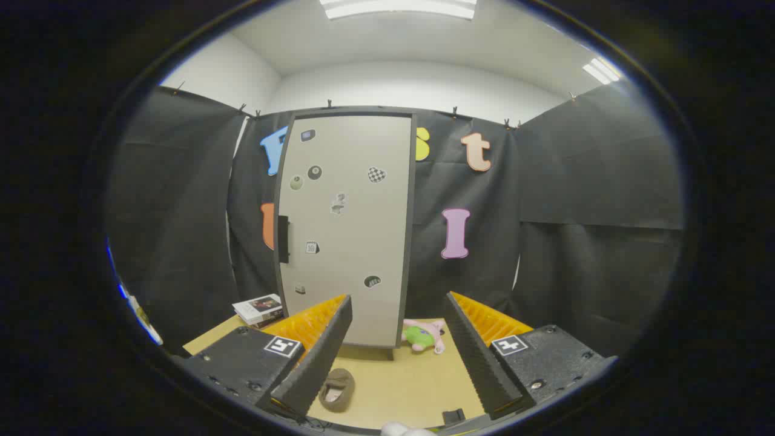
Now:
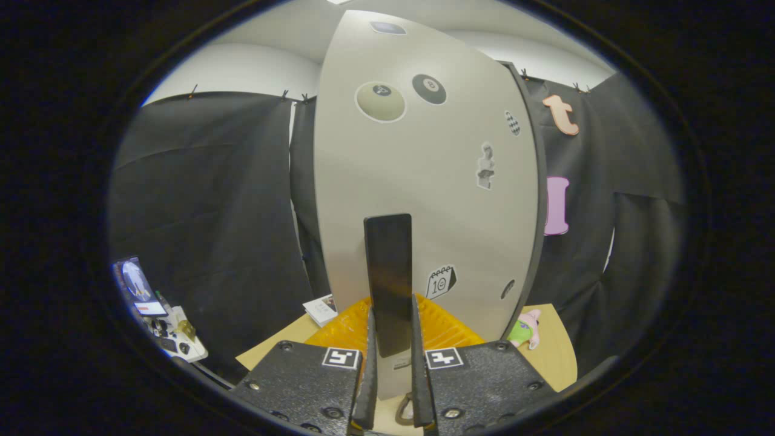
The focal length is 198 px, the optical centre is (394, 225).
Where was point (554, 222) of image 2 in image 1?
[454, 247]
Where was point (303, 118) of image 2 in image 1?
[251, 133]
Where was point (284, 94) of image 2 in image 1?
[242, 108]
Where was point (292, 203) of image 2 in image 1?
[227, 214]
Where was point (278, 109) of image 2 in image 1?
[233, 121]
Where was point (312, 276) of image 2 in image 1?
[239, 282]
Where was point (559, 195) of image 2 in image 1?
[458, 224]
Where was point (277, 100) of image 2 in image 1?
[234, 113]
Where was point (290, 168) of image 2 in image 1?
[229, 181]
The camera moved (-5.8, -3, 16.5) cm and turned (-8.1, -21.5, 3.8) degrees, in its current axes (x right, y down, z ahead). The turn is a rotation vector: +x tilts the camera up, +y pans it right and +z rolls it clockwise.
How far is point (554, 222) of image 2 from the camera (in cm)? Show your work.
Same point in image 1: (454, 247)
Lens distortion: too large to triangulate
Estimated depth ≈ 70.4 cm
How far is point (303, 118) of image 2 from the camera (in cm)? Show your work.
Same point in image 1: (251, 133)
Lens distortion: too large to triangulate
Estimated depth ≈ 98.5 cm
